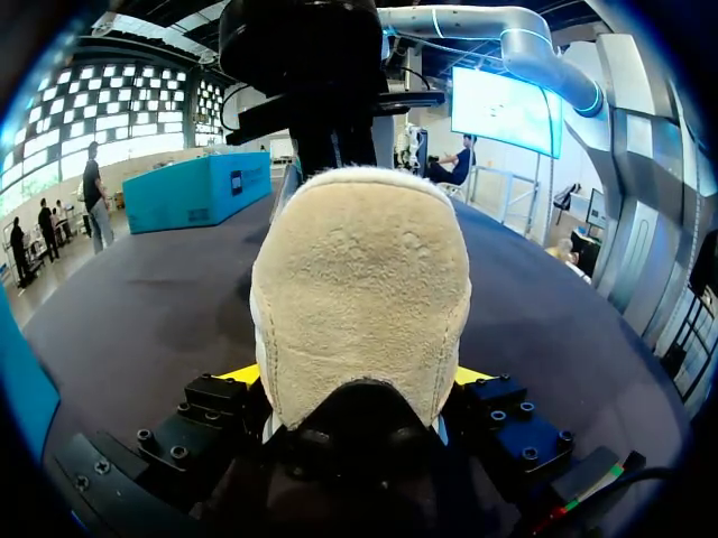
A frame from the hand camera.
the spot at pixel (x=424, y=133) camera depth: 348.0 centimeters.
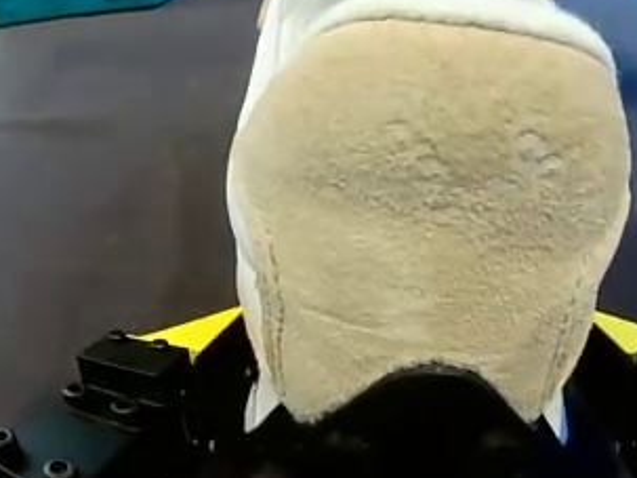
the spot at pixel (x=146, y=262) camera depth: 17.5 centimeters.
